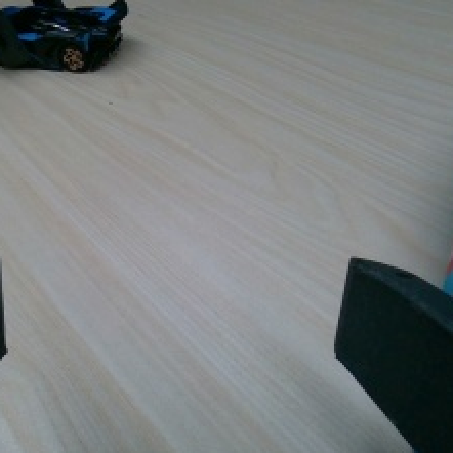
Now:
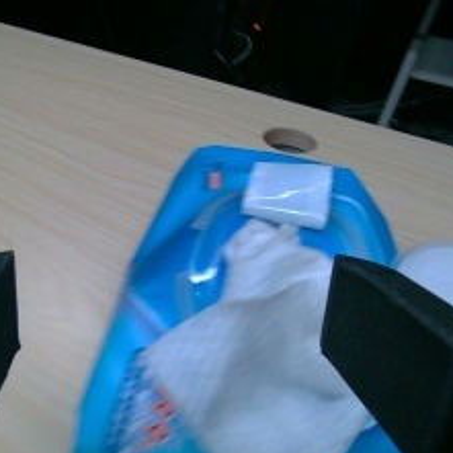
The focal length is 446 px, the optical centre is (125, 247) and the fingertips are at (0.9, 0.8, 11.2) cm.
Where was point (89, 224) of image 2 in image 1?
[357, 136]
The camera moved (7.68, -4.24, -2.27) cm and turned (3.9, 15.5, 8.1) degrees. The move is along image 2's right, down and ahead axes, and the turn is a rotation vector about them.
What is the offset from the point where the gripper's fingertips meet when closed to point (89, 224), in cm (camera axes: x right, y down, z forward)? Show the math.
Match in image 1: (357, 136)
Lens distortion: small
Corrected for the turn = (357, 136) rotated by (-3.9, -15.5, -8.1) degrees = (204, 156)
Parallax in x = 204 - 89 = 115 px
Pixels from centre = 204 - 125 = 79 px
Depth = (focal length * move right - pixels from centre * move ahead) / parallax = (446 * 7.68 - 79 * (-2.27)) / 115 = (3425.28 - (-179.33)) / 115 = 3604.61 / 115 = 31.3 cm
Right of the camera = (x - centre x) * depth / focal length = (89 - 125) * 31.3 / 446 = -2.5 cm
Down from the camera = (y - centre y) * depth / focal length = (224 - 247) * 31.3 / 446 = -1.6 cm
From the fingertips = (right, down, depth) - fingertips = (-2.5, -1.6, 31.3) - (0.9, 0.8, 11.2) = (-3.4, -2.4, 20.1) cm
Between the fingers? no
